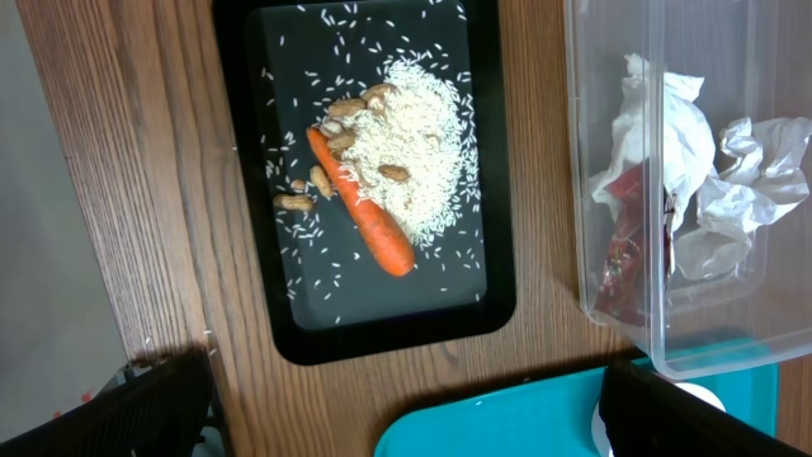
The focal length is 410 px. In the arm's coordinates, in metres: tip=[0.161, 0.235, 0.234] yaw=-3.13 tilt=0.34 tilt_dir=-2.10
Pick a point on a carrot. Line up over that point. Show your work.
Carrot: at (387, 243)
Going straight down, the gripper lands at: (351, 223)
Gap right in the image ≈ 0.026 m
Gap up in the image ≈ -0.012 m
Image right, in the arm's axes = (cos(yaw), sin(yaw)) = (cos(-3.13), sin(-3.13)) = (-1.000, -0.012)
Image up, in the arm's axes = (-sin(yaw), cos(yaw)) = (0.012, -1.000)
Move = gap right * image right + gap up * image up = 0.026 * (-1.000, -0.012) + (-0.012) * (0.012, -1.000) = (-0.026, 0.012) m
Target = tip + move = (0.161, 0.235) + (-0.026, 0.012) = (0.135, 0.247) m
Distance to move = sqrt((-0.026)^2 + 0.012^2) = 0.029 m
Lined up already (within 0.02 m)? 0.029 >= 0.02, so no
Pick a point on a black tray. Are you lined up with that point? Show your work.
Black tray: at (385, 312)
Going straight down, the gripper lands at: (351, 223)
Gap right in the image ≈ 0.027 m
Gap up in the image ≈ -0.077 m
Image right, in the arm's axes = (cos(yaw), sin(yaw)) = (cos(-3.13), sin(-3.13)) = (-1.000, -0.012)
Image up, in the arm's axes = (-sin(yaw), cos(yaw)) = (0.012, -1.000)
Move = gap right * image right + gap up * image up = 0.027 * (-1.000, -0.012) + (-0.077) * (0.012, -1.000) = (-0.028, 0.077) m
Target = tip + move = (0.161, 0.235) + (-0.028, 0.077) = (0.133, 0.312) m
Distance to move = sqrt((-0.028)^2 + 0.077^2) = 0.082 m
Lined up (within 0.02 m)? 0.082 >= 0.02, so no
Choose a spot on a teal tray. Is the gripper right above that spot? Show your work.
Teal tray: at (528, 419)
Going straight down, the gripper lands at: (351, 223)
Gap right in the image ≈ 0.165 m
Gap up in the image ≈ -0.192 m
Image right, in the arm's axes = (cos(yaw), sin(yaw)) = (cos(-3.13), sin(-3.13)) = (-1.000, -0.012)
Image up, in the arm's axes = (-sin(yaw), cos(yaw)) = (0.012, -1.000)
Move = gap right * image right + gap up * image up = 0.165 * (-1.000, -0.012) + (-0.192) * (0.012, -1.000) = (-0.167, 0.190) m
Target = tip + move = (0.161, 0.235) + (-0.167, 0.190) = (-0.006, 0.425) m
Distance to move = sqrt((-0.167)^2 + 0.190^2) = 0.253 m
Lined up (within 0.02 m)? 0.253 >= 0.02, so no
